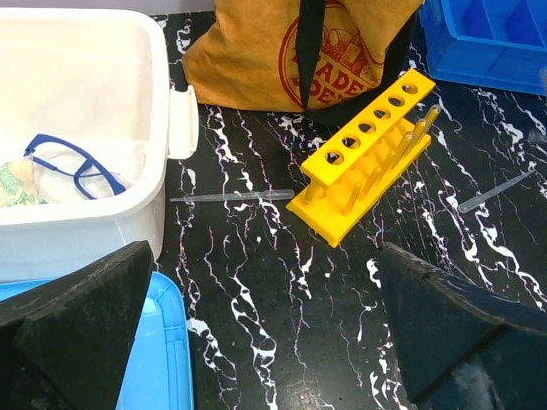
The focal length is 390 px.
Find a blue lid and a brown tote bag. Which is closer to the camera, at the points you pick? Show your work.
Blue lid: pixel (156, 395), depth: about 36.5 cm
Brown tote bag: pixel (309, 36), depth: about 45.2 cm
Comparison: 36.5 < 45.2
Answer: blue lid
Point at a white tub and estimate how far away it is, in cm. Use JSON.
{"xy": [76, 75], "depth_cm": 42.6}
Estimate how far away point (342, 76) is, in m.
0.497
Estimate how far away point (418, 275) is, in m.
0.110
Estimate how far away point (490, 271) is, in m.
0.475
